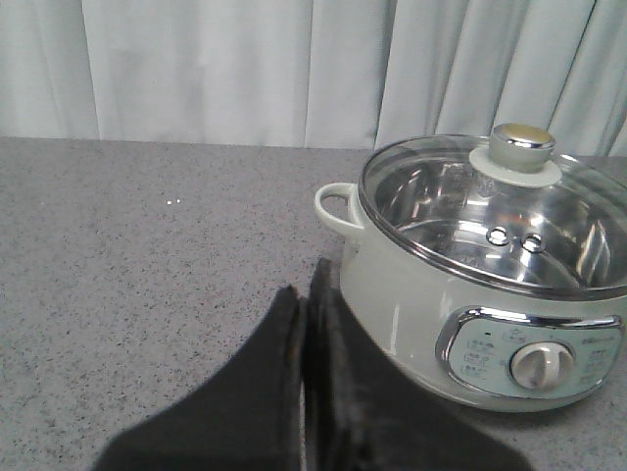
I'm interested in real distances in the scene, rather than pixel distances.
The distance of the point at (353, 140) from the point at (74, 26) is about 16.7in.
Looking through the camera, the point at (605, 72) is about 29.5in away.
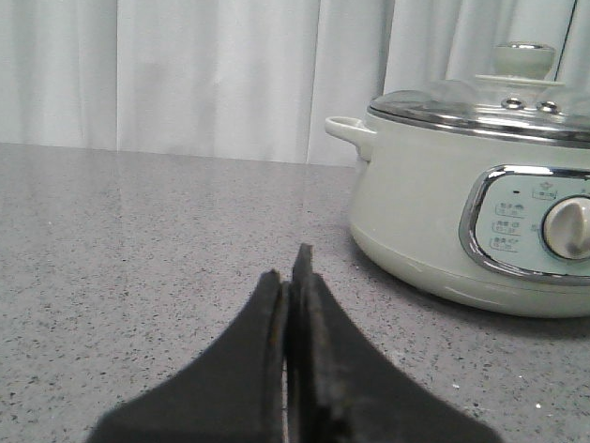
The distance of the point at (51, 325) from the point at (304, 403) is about 10.2in.
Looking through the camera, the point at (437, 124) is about 12.2in away.
